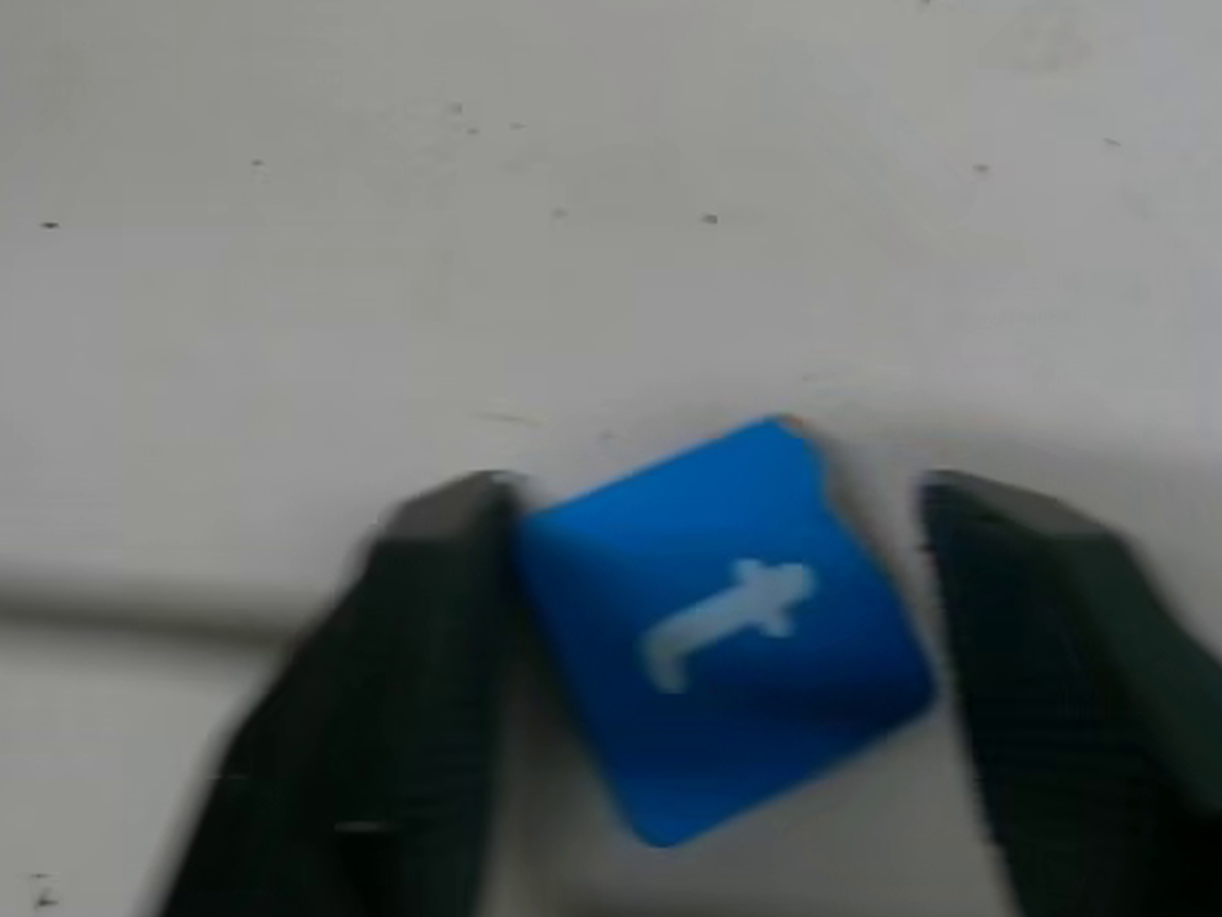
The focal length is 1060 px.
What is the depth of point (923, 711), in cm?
9.0
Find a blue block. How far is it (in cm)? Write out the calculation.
Pixel: (734, 647)
Edge pixels: (647, 468), (797, 782)
Apparent size = √((797 − 647)² + (782 − 468)²) = 348 px
True size ≈ 2.9 cm
Distance = focal length × true size / apparent size = 1060 × 2.9 / 348 = 8.8 cm
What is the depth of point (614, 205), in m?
0.11
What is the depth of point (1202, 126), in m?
0.12
